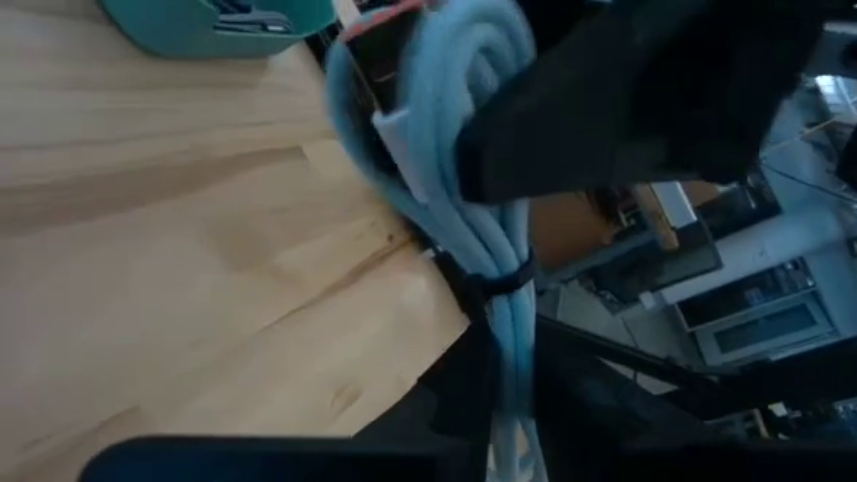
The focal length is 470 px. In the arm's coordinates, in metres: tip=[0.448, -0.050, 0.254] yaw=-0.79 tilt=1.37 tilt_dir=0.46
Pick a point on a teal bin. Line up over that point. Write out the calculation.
Teal bin: at (167, 27)
Spot straight below the gripper: below the image
Error right in the image ≈ -0.122 m
Error up in the image ≈ 0.308 m
Image right, in the arm's axes = (cos(yaw), sin(yaw)) = (cos(-0.79), sin(-0.79)) = (0.704, -0.710)
Image up, in the arm's axes = (-sin(yaw), cos(yaw)) = (0.710, 0.704)
Move = error right × image right + error up × image up = -0.122 × (0.704, -0.710) + 0.308 × (0.710, 0.704) = (0.133, 0.303) m
Goal = tip + move = (0.448, -0.050) + (0.133, 0.303) = (0.581, 0.253) m
Length of the move = √(0.133² + 0.303²) = 0.331 m
Lined up already (within 0.02 m)? 0.331 ≥ 0.02, so no
